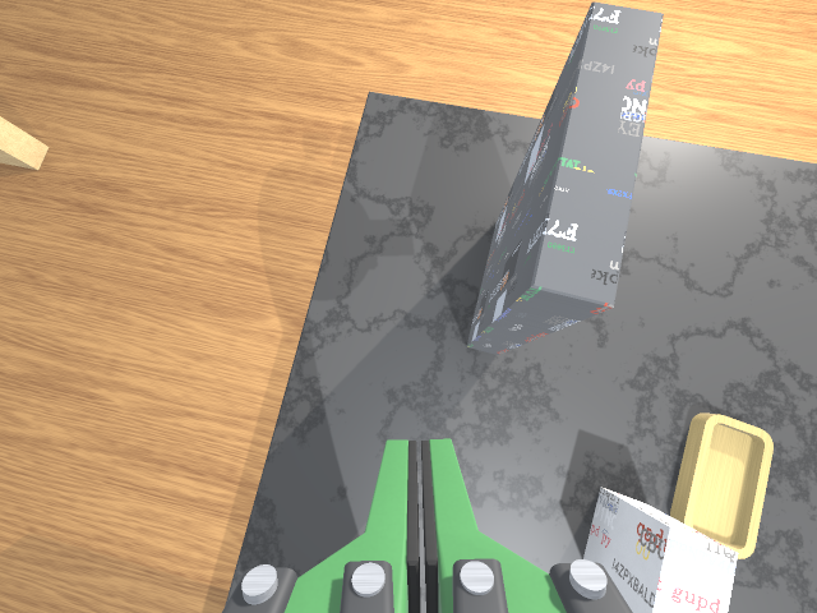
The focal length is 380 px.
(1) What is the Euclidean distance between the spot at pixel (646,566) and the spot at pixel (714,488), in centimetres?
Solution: 12
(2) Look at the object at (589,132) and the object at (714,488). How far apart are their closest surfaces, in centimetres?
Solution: 16
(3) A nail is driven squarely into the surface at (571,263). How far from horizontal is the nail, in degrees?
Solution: 90
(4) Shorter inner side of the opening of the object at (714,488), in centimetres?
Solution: 4
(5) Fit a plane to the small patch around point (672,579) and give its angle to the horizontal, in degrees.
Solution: 0
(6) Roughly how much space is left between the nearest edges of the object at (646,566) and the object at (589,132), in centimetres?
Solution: 13
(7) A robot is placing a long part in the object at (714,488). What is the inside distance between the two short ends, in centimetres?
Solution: 8
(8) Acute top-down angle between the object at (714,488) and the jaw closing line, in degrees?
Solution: 68
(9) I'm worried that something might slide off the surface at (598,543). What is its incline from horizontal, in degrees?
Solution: 90
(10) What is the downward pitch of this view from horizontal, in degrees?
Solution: 78
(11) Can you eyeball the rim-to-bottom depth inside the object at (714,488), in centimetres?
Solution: 1
